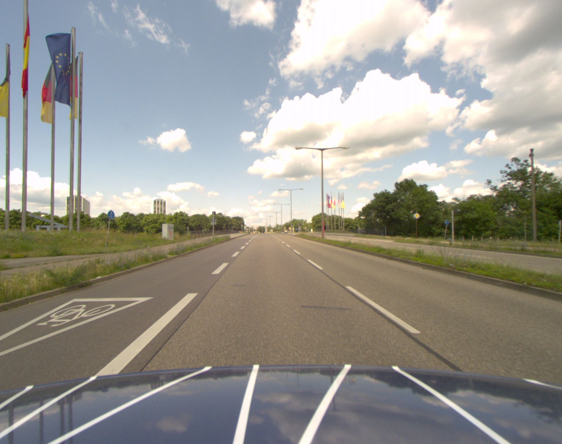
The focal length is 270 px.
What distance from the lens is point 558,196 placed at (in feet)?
119

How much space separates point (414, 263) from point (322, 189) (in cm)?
1978

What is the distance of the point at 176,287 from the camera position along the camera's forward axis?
25.6 ft

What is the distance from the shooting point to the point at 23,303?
5.76 m

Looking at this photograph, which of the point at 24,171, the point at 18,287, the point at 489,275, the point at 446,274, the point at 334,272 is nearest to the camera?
the point at 18,287

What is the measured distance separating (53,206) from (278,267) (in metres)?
28.7

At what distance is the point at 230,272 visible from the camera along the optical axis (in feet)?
34.1

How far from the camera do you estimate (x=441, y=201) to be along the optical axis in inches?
1842

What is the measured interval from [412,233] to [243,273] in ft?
149

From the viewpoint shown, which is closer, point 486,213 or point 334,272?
point 334,272

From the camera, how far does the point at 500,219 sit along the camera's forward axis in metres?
39.3

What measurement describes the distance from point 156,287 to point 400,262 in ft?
30.4

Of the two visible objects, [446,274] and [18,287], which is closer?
[18,287]

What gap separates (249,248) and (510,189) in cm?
4278

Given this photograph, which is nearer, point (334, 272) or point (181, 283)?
point (181, 283)

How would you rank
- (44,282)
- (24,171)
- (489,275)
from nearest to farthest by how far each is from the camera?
(44,282) → (489,275) → (24,171)

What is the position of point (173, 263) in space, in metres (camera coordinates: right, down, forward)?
(-5.65, 2.15, 13.50)

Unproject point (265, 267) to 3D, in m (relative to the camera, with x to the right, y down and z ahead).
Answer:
(-0.72, 1.96, 11.58)

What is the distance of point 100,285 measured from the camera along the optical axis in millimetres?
8202

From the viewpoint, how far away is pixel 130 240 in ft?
79.7

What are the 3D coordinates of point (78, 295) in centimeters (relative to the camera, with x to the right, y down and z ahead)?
(-574, 207, 707)

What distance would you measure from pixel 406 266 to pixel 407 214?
36004 mm

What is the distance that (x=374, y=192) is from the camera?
5432cm
